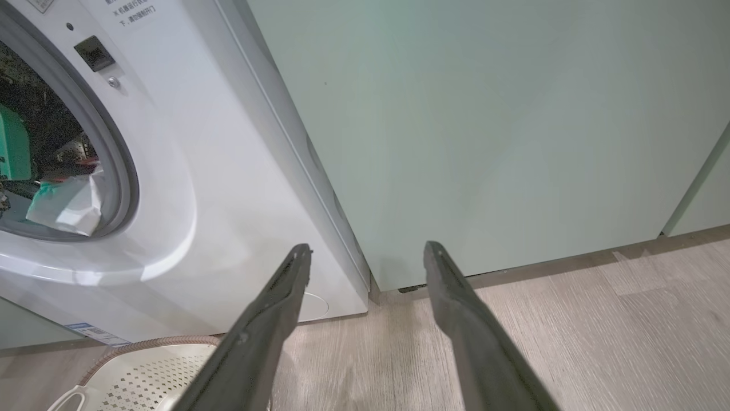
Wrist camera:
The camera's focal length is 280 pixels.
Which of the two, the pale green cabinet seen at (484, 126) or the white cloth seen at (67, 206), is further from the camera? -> the white cloth
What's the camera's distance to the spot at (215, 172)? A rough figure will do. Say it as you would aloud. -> two hundred sixty-eight millimetres
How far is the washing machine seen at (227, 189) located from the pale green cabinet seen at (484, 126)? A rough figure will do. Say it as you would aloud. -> two hundred fifty-seven millimetres
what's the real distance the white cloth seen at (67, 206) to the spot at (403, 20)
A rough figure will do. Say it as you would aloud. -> four hundred forty millimetres
